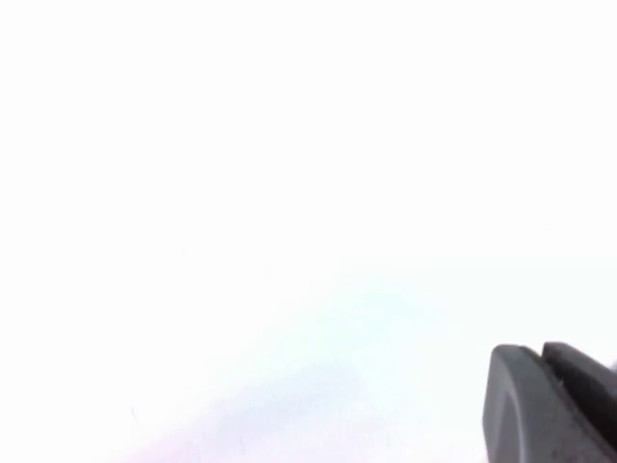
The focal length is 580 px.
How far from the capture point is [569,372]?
3.82 inches

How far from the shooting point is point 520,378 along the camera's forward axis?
0.310 feet

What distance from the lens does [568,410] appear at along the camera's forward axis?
8.5cm

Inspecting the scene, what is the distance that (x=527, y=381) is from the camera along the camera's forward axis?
0.09 m

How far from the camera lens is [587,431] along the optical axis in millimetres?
79
